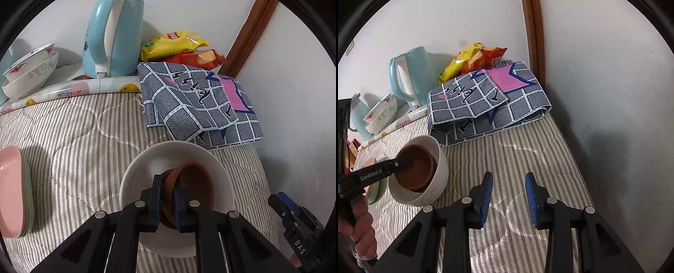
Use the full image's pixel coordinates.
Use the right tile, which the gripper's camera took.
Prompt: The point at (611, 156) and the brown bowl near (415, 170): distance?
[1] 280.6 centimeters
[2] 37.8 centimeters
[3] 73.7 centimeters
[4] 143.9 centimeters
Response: [2] 37.8 centimeters

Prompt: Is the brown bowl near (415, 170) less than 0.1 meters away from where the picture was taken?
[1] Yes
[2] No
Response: [2] No

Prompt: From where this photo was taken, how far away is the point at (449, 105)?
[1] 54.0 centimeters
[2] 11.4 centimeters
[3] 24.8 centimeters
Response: [3] 24.8 centimeters

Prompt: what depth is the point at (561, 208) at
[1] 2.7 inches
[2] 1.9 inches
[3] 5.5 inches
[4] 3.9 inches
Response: [1] 2.7 inches

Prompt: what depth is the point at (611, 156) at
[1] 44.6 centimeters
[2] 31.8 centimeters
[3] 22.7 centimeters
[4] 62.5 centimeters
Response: [3] 22.7 centimeters

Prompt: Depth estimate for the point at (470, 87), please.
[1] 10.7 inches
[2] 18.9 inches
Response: [1] 10.7 inches

